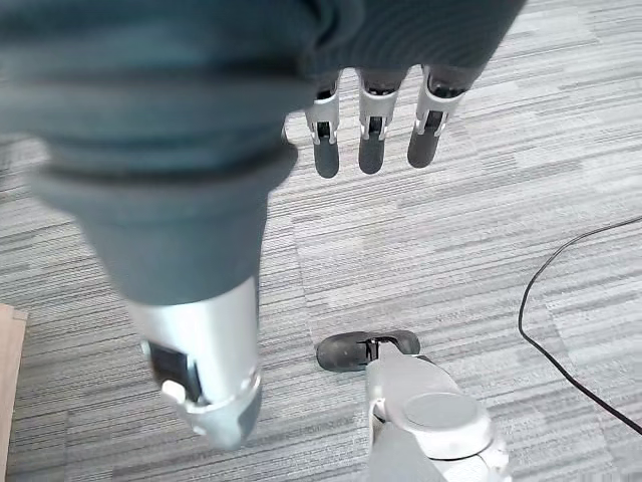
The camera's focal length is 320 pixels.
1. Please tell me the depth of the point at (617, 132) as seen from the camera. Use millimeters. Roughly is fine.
653
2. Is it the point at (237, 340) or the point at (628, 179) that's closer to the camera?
point at (237, 340)
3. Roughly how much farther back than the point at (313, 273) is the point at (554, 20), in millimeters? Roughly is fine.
177
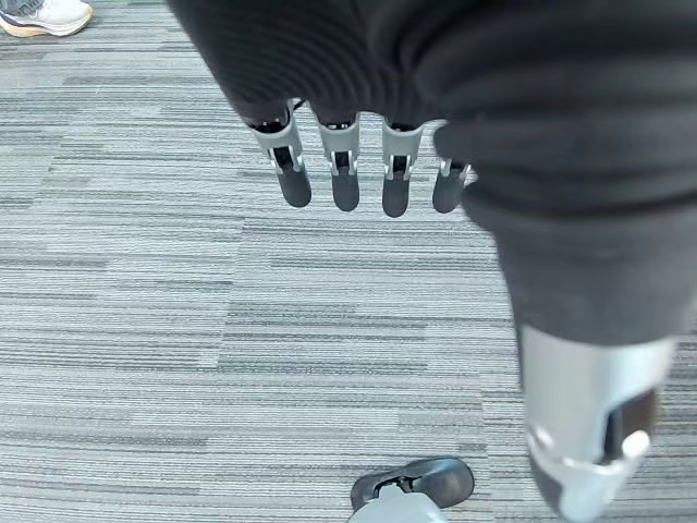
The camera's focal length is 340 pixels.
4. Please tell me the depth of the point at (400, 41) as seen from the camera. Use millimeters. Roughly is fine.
76
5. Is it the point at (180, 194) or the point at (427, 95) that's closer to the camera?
point at (427, 95)
